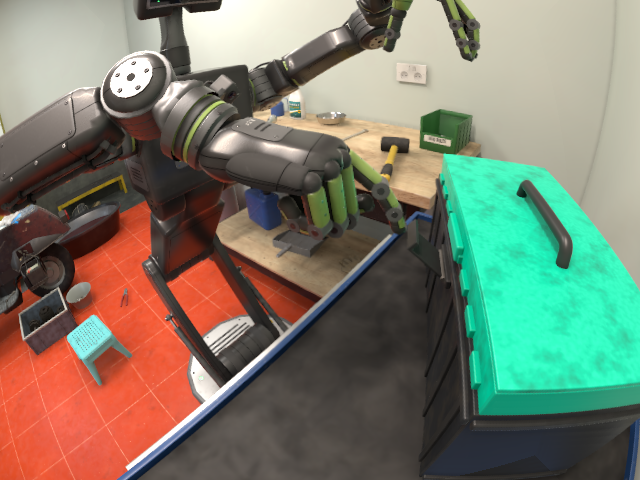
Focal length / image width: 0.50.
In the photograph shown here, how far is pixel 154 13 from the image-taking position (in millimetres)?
422

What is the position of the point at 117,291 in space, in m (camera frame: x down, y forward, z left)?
(0.351, 1.849, 1.380)

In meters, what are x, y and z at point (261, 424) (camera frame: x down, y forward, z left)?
(0.189, 0.286, 0.060)

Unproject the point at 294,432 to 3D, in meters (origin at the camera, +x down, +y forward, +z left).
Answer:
(0.193, 0.278, 0.026)

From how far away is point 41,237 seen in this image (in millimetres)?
1503

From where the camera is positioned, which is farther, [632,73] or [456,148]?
[456,148]

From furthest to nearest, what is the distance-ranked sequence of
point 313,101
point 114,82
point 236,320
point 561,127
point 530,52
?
point 313,101 → point 236,320 → point 561,127 → point 530,52 → point 114,82

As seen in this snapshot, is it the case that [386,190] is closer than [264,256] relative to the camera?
Yes

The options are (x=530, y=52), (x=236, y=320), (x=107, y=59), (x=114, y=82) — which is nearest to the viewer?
(x=114, y=82)

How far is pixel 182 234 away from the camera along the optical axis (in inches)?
32.33

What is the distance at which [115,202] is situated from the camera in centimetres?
250.9

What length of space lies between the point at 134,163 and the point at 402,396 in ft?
2.08

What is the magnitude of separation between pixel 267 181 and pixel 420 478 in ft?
0.95

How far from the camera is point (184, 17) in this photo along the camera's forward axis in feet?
6.40

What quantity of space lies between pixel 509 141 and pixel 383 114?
614mm

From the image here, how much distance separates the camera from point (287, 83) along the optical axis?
685 millimetres

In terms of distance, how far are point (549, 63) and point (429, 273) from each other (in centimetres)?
110.1

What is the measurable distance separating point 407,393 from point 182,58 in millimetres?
695

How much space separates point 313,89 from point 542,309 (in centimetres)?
171.0

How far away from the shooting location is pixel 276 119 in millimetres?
1528

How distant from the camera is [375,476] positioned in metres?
0.23

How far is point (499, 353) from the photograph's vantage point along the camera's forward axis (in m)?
0.14
